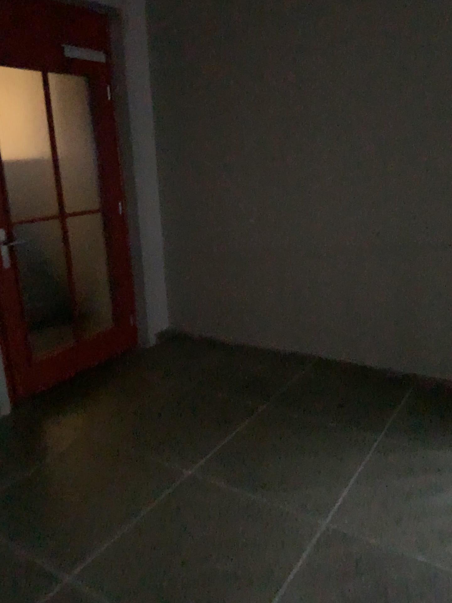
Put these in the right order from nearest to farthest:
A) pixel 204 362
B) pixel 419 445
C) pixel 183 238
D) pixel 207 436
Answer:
pixel 419 445
pixel 207 436
pixel 204 362
pixel 183 238

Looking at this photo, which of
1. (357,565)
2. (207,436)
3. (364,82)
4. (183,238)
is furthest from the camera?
(183,238)

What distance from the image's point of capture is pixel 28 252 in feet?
10.1

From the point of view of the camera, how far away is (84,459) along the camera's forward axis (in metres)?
2.50

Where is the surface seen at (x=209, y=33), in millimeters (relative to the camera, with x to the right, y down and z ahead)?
(-104, -1752, 3367)

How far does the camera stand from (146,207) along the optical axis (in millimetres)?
3934

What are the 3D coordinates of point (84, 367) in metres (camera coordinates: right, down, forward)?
(-0.99, 0.51, 3.56)

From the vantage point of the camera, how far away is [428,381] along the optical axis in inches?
122

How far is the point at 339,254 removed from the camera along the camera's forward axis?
10.6 feet

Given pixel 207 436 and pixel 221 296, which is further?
pixel 221 296

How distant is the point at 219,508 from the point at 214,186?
2.27 m

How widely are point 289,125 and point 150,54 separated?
124 centimetres

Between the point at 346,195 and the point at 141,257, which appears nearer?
the point at 346,195

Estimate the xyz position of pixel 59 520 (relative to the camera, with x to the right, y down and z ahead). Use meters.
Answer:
(-0.68, 0.93, 2.07)

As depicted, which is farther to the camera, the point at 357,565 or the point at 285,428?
the point at 285,428

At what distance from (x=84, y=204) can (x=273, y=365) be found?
1.85 metres

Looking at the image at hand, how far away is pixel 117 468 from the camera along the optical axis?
2414 millimetres

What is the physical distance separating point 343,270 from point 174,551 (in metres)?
2.01

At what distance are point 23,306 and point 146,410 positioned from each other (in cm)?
99

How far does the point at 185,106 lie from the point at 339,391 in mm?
2236

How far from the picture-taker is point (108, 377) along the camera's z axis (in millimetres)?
3480

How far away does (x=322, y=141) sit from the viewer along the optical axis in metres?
3.12

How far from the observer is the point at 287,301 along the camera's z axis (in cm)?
354
